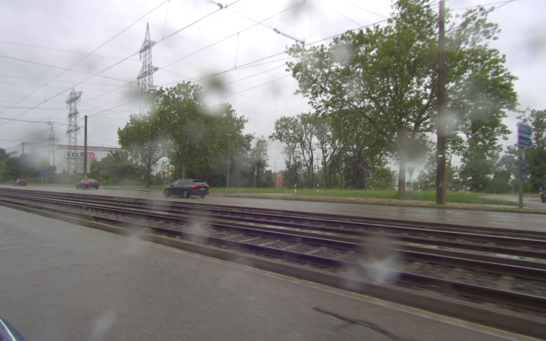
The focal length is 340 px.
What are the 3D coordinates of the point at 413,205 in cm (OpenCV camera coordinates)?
(829, 200, 1973)

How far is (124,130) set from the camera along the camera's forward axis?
147 ft

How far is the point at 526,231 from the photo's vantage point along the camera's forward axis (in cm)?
945

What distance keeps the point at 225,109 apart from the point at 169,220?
3505 cm

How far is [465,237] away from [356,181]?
54159 millimetres

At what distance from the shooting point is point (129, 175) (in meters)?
73.0

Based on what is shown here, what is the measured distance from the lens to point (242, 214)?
14488 mm

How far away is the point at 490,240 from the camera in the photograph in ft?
26.1

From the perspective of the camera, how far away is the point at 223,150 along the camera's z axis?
43.2 meters

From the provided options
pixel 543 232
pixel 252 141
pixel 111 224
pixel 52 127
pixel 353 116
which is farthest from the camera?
pixel 252 141

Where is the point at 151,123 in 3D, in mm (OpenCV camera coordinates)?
(-15650, -5869, 43212)

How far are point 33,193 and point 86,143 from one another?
2180cm

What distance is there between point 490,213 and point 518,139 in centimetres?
413

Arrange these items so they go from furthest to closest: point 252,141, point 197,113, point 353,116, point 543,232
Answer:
point 252,141
point 197,113
point 353,116
point 543,232

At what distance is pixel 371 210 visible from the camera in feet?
55.7

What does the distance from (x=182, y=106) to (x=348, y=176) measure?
37051 millimetres

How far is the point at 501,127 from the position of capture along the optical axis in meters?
20.4

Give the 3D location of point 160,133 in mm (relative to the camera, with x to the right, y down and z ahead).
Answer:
(-14203, -4530, 42230)

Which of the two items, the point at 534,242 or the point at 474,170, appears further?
the point at 474,170

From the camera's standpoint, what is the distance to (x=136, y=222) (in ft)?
40.9

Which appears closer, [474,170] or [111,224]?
[111,224]

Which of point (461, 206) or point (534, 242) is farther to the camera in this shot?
point (461, 206)

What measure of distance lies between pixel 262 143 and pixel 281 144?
877 cm
